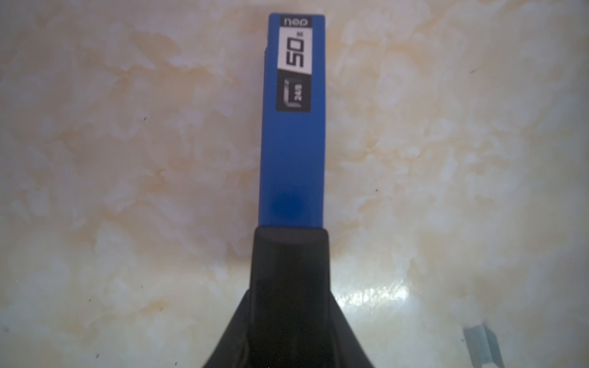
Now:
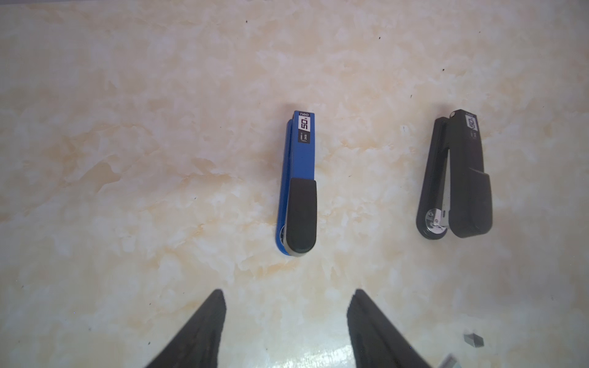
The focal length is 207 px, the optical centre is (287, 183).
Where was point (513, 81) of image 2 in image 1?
out of view
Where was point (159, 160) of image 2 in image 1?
[67, 38]
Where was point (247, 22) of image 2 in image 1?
out of view
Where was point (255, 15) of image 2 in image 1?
out of view
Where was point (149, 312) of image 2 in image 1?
[90, 312]
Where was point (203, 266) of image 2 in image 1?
[171, 245]
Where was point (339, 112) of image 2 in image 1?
out of view
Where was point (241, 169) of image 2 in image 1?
[233, 56]
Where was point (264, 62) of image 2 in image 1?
out of view
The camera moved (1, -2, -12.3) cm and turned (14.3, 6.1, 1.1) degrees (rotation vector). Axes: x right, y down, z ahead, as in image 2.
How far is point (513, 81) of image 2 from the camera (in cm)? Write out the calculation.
Match in image 1: out of view, so can't triangulate
Depth by eye ≈ 30.8 cm
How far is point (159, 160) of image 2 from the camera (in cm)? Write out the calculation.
Match in image 1: (67, 38)
Lens distortion: small, but non-square pixels can throw off triangulation
Depth by eye ≈ 24.2 cm
